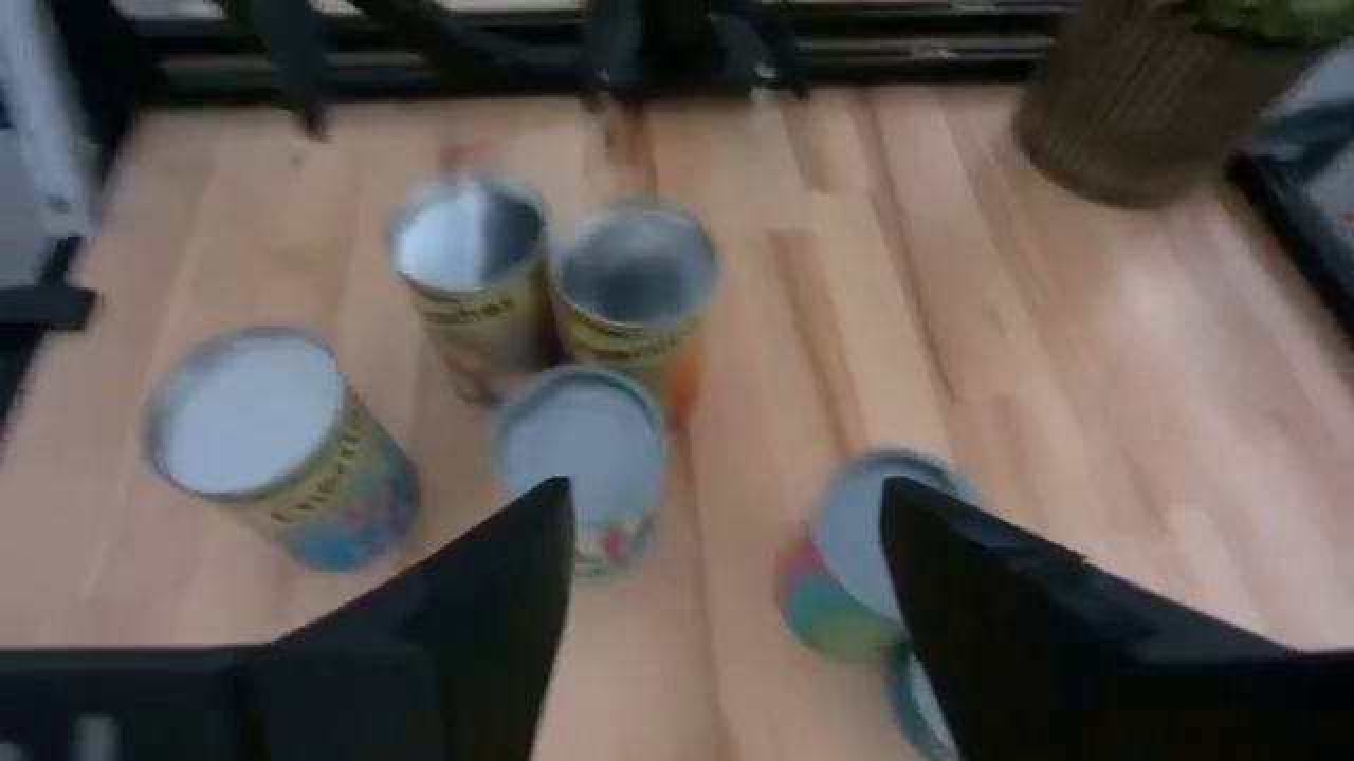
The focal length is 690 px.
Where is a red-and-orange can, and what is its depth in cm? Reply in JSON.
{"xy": [631, 263], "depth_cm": 27.8}
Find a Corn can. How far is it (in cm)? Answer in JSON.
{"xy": [265, 440], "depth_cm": 23.9}
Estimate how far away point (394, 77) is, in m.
0.459
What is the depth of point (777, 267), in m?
0.409
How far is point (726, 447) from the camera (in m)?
0.348
